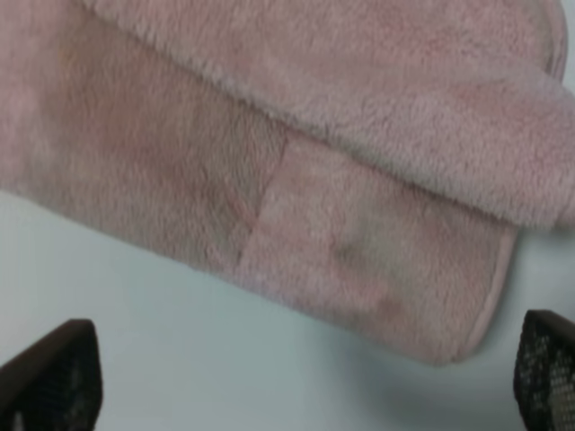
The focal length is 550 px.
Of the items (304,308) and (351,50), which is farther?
(304,308)

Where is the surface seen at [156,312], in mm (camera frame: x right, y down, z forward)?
(-61, 44, 253)

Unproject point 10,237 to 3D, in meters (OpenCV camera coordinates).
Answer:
(-0.125, 0.009, 0.247)

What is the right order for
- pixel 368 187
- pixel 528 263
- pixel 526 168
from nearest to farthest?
pixel 526 168 < pixel 368 187 < pixel 528 263

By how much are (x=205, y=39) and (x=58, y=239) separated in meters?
0.119

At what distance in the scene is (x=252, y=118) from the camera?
0.663 ft

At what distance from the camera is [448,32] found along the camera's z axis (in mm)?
182

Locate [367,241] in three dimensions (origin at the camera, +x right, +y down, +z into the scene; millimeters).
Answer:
(29, 9, 205)

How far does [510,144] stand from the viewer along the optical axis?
16.1 centimetres

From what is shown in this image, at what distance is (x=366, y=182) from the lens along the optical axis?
198 millimetres

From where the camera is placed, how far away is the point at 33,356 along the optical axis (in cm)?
9.3

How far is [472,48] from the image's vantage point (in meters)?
0.182

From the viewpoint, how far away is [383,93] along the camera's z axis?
173 millimetres

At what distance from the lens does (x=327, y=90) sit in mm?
177

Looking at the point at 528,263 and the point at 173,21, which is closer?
the point at 173,21

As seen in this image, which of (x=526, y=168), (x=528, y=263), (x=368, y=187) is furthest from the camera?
(x=528, y=263)

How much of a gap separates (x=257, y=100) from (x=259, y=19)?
1.04 inches

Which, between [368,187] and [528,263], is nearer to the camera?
[368,187]

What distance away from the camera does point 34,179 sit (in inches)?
8.28

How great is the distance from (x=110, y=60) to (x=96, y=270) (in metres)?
0.096

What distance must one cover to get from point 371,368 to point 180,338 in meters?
0.090

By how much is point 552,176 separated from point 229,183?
110 millimetres

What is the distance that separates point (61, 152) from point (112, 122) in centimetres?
2.2
